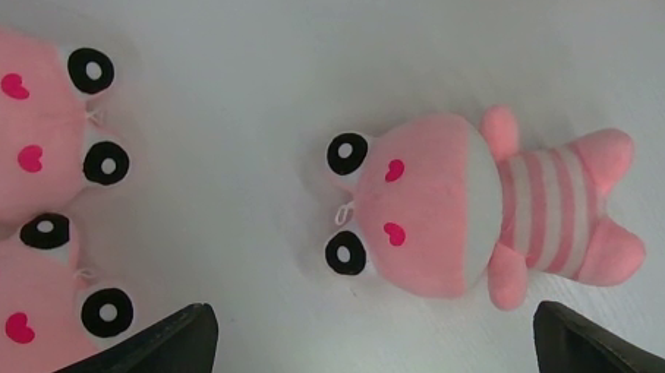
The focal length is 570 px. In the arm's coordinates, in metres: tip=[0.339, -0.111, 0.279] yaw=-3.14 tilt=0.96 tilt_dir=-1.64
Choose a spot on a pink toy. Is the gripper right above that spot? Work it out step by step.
Pink toy: at (451, 206)
Going straight down, the gripper lands at: (337, 304)
Offset right in the picture ≈ 0.063 m
Offset up in the picture ≈ 0.057 m
Picture right, in the arm's axes = (cos(yaw), sin(yaw)) = (cos(-3.14), sin(-3.14)) = (-1.000, -0.002)
Picture up, in the arm's axes = (-sin(yaw), cos(yaw)) = (0.002, -1.000)
Move = offset right · picture right + offset up · picture up = 0.063 · (-1.000, -0.002) + 0.057 · (0.002, -1.000) = (-0.063, -0.057) m
New position = tip + move = (0.339, -0.111) + (-0.063, -0.057) = (0.276, -0.168) m
Distance to move = √((-0.063)² + (-0.057)²) = 0.085 m
Lined up (within 0.02 m)? 0.085 ≥ 0.02, so no
